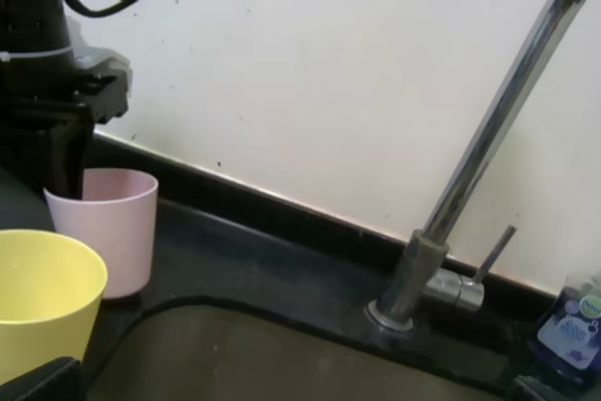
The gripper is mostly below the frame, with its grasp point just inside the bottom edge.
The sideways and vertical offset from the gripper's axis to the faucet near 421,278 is 11.6 cm right and 14.7 cm down.
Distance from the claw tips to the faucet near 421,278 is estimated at 33.2 cm.
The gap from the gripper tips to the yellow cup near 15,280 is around 21.9 cm.
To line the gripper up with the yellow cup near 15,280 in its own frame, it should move 16.3 cm left and 6.1 cm down.
